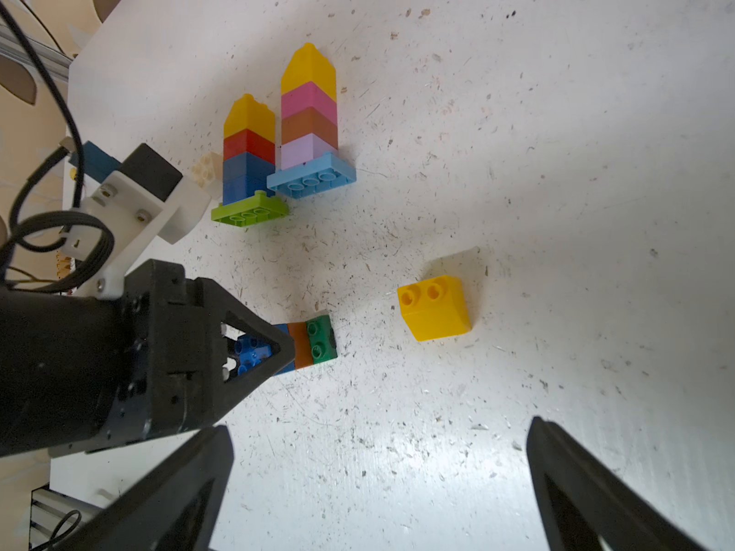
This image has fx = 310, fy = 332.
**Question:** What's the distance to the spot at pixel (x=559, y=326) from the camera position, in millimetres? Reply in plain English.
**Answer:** Along the camera's viewing axis, the spot at pixel (x=559, y=326) is 167 mm out.

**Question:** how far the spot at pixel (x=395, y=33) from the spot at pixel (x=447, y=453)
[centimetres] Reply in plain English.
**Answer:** Measured point to point, the spot at pixel (x=395, y=33) and the spot at pixel (x=447, y=453) are 28.2 cm apart.

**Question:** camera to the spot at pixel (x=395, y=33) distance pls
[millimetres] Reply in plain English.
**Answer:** In this image, the depth of the spot at pixel (x=395, y=33) is roughly 235 mm.

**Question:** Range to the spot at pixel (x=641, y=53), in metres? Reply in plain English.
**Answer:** The spot at pixel (x=641, y=53) appears at a camera distance of 0.157 m.

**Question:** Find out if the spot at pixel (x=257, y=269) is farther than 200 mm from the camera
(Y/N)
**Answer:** Y

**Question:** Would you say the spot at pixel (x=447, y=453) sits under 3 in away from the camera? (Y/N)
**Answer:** N

